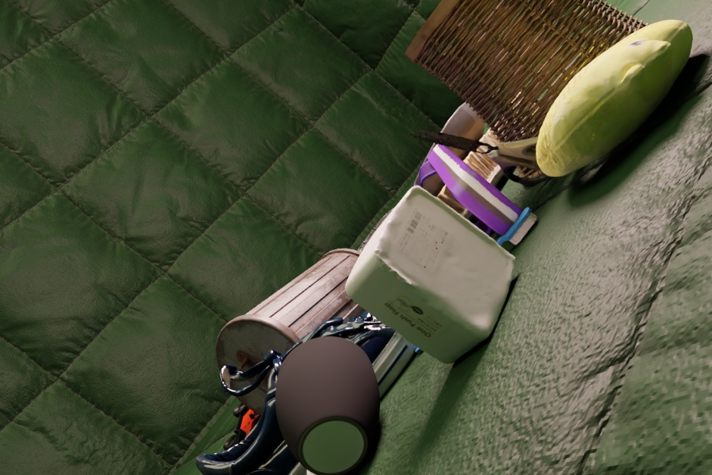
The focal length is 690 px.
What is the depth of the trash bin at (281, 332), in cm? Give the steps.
Edges: (359, 251), (242, 369)
Actual span across the line of sight ~ 19.8 cm
Span in pixels = sqrt((359 - 242)**2 + (369 - 251)**2) = 166 px
Depth = focal length * actual span / span in pixels = 690 * 19.8 / 166 = 82.3 cm
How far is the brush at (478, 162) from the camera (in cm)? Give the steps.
Edges: (445, 122), (504, 185)
Actual span across the line of sight ~ 12.1 cm
Span in pixels = sqrt((504 - 445)**2 + (185 - 122)**2) = 86 px
Depth = focal length * actual span / span in pixels = 690 * 12.1 / 86 = 97.1 cm
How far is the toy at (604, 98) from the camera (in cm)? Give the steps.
Edges: (540, 170), (687, 23)
Actual span across the line of sight ~ 17.0 cm
Span in pixels = sqrt((687 - 540)**2 + (170 - 23)**2) = 208 px
Depth = focal length * actual span / span in pixels = 690 * 17.0 / 208 = 56.4 cm
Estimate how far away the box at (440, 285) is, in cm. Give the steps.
Edges: (368, 238), (493, 329)
Actual span across the line of sight ~ 12.5 cm
Span in pixels = sqrt((493 - 368)**2 + (329 - 238)**2) = 155 px
Depth = focal length * actual span / span in pixels = 690 * 12.5 / 155 = 55.6 cm
